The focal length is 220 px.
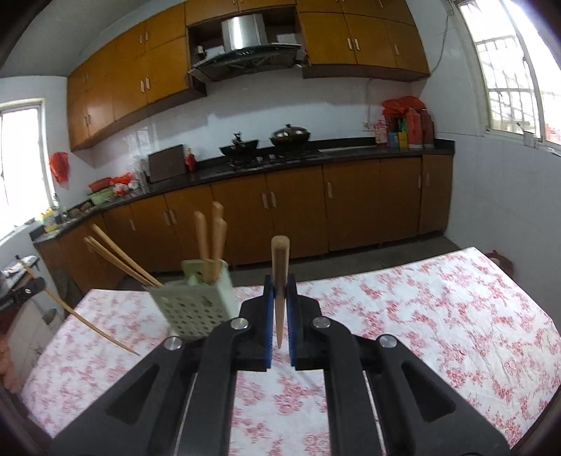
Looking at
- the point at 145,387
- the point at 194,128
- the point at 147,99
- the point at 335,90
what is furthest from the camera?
the point at 194,128

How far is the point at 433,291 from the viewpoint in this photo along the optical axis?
0.352 m

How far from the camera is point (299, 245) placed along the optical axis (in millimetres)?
1567

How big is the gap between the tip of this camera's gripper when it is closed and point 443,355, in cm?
31.4

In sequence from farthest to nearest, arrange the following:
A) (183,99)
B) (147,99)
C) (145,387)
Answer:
(183,99)
(147,99)
(145,387)

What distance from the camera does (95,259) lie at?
1.286 m

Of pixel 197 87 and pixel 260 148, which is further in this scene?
pixel 260 148

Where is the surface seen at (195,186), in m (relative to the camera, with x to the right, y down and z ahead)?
(-0.577, -0.288, 1.376)

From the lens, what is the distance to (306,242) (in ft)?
5.124

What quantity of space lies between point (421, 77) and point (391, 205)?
51.28 inches

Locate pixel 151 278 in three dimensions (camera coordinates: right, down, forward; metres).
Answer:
(-0.187, 0.073, 0.271)

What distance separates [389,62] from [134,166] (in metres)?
2.507

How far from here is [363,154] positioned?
4.434ft

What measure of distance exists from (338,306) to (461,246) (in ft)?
5.693

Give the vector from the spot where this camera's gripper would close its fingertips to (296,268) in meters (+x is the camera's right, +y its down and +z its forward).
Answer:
(0.126, 0.259, 1.452)

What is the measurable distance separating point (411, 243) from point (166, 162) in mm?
2332

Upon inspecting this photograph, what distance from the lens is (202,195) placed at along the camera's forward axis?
1.402m

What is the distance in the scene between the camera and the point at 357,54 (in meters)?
1.159

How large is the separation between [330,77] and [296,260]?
1639 mm

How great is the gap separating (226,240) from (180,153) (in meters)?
0.979

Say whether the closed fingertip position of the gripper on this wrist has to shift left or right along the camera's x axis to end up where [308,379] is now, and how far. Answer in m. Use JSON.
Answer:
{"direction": "right", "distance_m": 0.041}

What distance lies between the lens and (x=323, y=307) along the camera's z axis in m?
0.387

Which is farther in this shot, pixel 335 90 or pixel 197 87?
pixel 335 90

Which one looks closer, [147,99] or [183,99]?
[147,99]

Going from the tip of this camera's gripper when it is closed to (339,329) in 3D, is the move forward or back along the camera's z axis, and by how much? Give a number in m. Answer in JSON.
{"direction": "back", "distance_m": 0.055}

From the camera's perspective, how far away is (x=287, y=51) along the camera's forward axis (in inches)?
45.37

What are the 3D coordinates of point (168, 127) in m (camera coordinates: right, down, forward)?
(-1.061, -0.968, 1.704)
